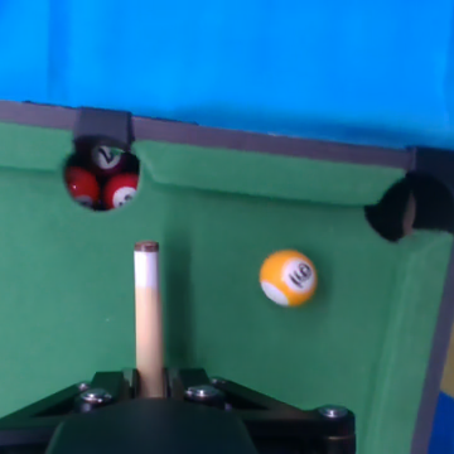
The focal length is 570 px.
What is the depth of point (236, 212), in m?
0.275
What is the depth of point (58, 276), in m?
0.277
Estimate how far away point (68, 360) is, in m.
0.283
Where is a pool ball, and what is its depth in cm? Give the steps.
Position in the image: (289, 279)
Edge pixels: (260, 278), (317, 278)
Size in the image = 317 - 260 = 57 px
Physical size ≈ 2.5 cm
Distance = focal length × physical size / size in the image = 570 × 2.5 / 57 = 25.0 cm
